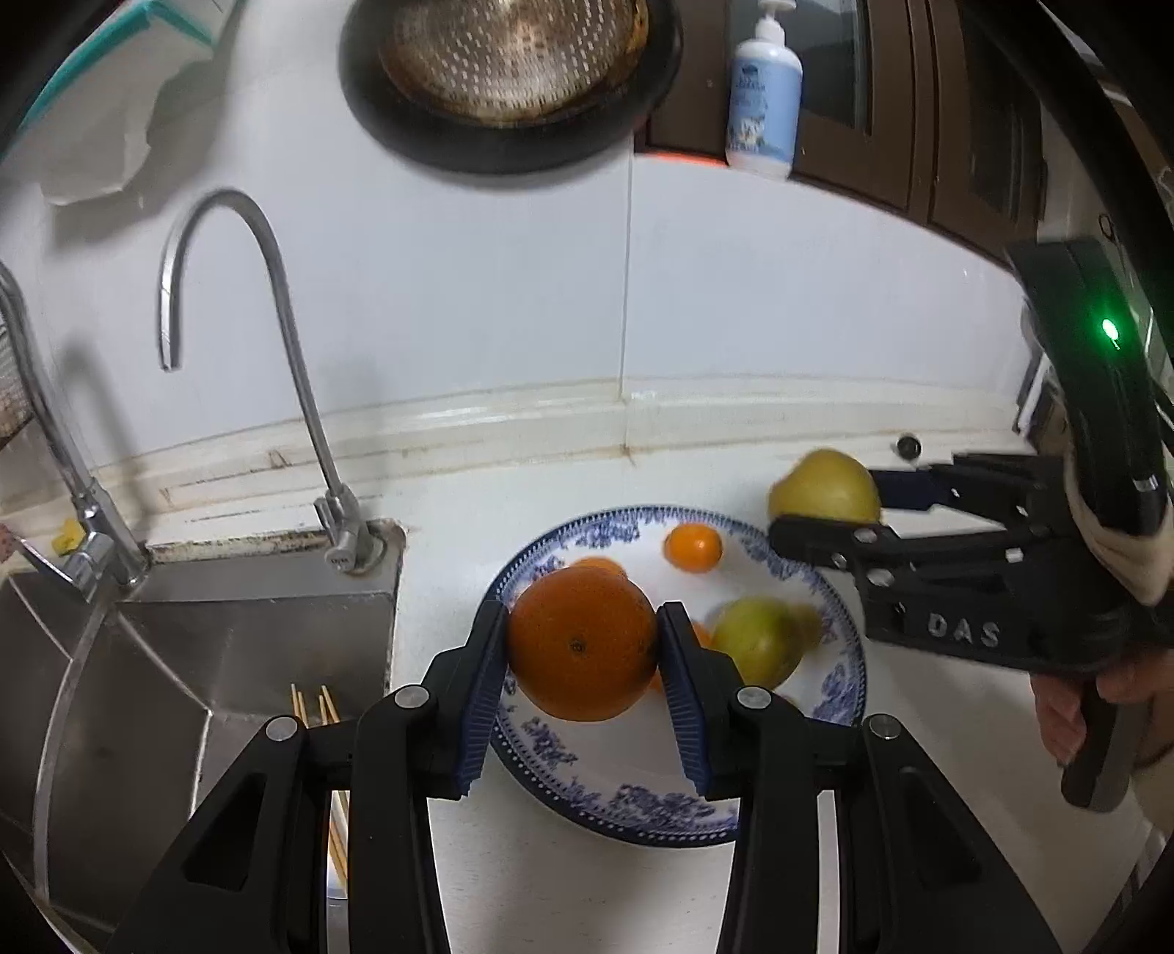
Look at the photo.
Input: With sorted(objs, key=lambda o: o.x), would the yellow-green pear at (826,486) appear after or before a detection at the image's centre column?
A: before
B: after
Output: B
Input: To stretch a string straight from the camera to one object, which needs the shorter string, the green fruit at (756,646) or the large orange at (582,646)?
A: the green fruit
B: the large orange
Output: B
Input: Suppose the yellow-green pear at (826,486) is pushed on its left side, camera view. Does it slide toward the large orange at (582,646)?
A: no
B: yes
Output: A
